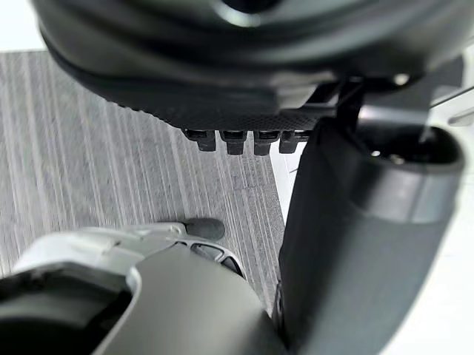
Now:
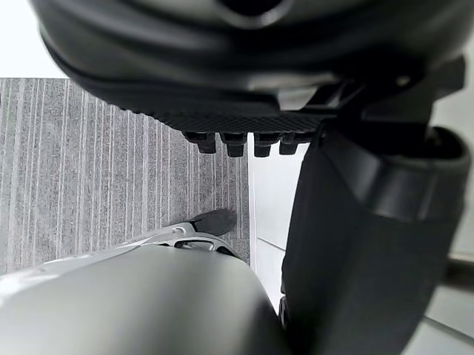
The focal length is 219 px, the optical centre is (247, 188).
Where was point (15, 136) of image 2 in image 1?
[28, 112]
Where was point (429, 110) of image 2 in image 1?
on the gripper
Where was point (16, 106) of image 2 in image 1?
[23, 79]
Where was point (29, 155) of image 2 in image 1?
[48, 130]
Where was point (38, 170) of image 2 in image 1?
[62, 145]
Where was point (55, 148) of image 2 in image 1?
[75, 120]
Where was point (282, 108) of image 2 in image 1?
on the gripper
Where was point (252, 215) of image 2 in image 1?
[275, 163]
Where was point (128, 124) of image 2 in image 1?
hidden
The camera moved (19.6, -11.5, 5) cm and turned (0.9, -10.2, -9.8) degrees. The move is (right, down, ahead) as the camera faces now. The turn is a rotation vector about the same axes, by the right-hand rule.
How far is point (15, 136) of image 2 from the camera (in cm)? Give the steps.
Match in image 1: (28, 112)
Lens distortion: too large to triangulate
Estimated depth ≈ 52.5 cm
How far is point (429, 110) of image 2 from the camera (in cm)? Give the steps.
Match in image 1: it moves with the camera, so can't triangulate
Estimated depth ≈ 4.9 cm
